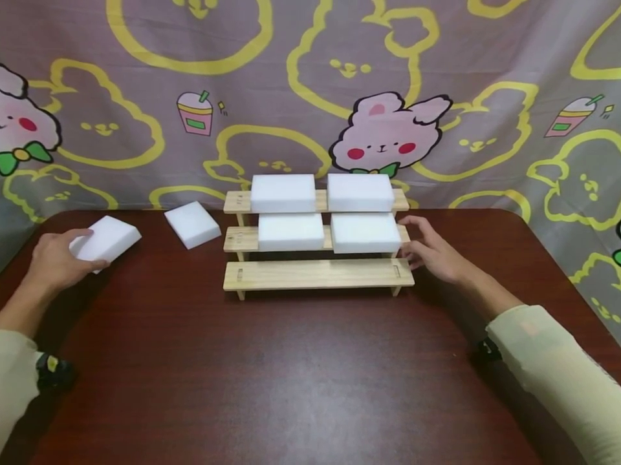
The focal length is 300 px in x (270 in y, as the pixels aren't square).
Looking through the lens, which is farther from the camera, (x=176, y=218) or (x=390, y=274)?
(x=176, y=218)

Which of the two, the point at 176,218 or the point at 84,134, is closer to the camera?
the point at 84,134

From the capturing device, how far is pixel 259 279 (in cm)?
48.2

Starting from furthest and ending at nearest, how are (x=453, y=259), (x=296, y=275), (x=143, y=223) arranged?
(x=143, y=223)
(x=296, y=275)
(x=453, y=259)

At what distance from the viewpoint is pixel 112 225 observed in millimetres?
528

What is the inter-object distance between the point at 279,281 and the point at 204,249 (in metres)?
0.189

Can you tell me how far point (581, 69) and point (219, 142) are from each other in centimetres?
56.2

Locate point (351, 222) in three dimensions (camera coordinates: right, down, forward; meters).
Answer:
(0.065, -0.017, 0.484)

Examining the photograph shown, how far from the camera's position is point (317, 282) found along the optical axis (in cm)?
48.3

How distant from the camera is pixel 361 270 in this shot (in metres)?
0.496

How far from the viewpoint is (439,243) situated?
1.540ft

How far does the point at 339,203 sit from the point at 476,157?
0.284 m

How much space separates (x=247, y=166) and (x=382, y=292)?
34.4 cm

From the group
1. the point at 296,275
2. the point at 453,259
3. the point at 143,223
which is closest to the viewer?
the point at 453,259

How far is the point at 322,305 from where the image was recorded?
50.3cm

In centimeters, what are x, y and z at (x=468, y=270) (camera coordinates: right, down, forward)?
(22.3, 5.9, 43.3)

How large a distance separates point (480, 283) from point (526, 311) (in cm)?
6.3

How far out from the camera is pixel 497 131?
0.512m

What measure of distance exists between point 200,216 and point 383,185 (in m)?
0.360

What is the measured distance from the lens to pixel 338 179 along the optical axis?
502mm

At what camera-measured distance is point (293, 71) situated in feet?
1.390

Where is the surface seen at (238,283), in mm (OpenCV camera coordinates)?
(-114, 89, 478)

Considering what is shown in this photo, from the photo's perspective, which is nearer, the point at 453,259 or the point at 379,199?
the point at 453,259
